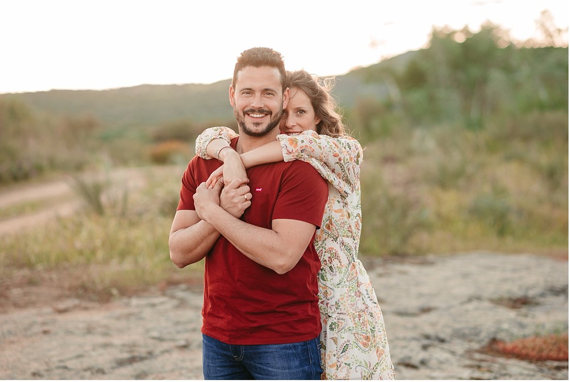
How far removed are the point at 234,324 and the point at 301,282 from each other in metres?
0.32

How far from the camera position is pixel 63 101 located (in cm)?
4045

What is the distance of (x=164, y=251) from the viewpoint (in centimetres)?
776

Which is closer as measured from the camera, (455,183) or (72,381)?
(72,381)

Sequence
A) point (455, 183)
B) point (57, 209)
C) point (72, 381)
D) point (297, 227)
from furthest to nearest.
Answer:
1. point (455, 183)
2. point (57, 209)
3. point (72, 381)
4. point (297, 227)

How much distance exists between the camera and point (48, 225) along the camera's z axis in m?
8.71

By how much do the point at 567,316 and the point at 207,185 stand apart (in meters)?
5.14

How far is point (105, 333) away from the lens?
528cm

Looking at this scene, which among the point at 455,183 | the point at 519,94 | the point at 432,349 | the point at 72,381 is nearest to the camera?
the point at 72,381

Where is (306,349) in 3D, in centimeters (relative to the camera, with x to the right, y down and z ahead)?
(9, 63, 214)

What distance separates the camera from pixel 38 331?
5.27 metres

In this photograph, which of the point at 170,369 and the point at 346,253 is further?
the point at 170,369

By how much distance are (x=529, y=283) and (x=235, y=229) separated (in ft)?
20.5

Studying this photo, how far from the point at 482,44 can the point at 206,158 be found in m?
30.1

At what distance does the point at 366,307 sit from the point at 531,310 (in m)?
4.60

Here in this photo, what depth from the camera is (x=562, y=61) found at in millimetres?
23808

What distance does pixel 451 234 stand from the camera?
1006 cm

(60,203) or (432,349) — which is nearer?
(432,349)

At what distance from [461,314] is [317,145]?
4.52 m

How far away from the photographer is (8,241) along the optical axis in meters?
7.93

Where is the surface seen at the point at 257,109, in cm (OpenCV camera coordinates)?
(-11, -34, 226)

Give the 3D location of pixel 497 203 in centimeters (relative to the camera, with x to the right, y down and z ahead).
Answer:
(422, 25, 1069)

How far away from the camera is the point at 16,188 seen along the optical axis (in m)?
13.3
